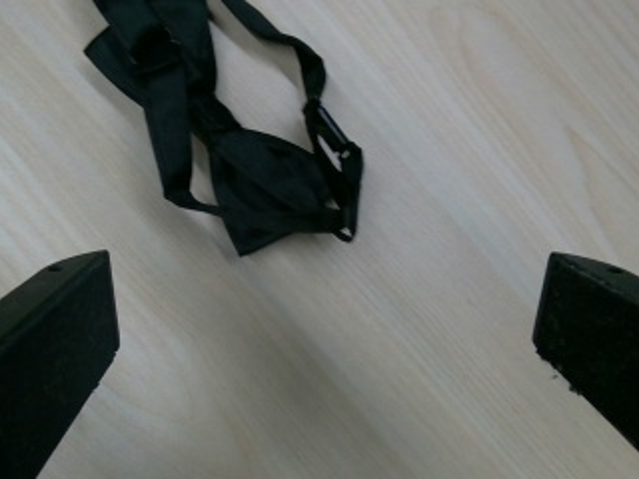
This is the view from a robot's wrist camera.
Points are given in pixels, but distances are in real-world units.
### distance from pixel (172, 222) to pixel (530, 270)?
147mm

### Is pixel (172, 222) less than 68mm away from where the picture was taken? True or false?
False

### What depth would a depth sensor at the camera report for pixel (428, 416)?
176mm

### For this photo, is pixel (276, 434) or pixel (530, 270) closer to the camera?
Pixel (276, 434)

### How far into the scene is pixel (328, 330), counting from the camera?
169mm

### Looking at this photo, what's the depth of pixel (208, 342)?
159mm

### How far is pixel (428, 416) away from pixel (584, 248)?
99mm

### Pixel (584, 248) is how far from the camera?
195mm

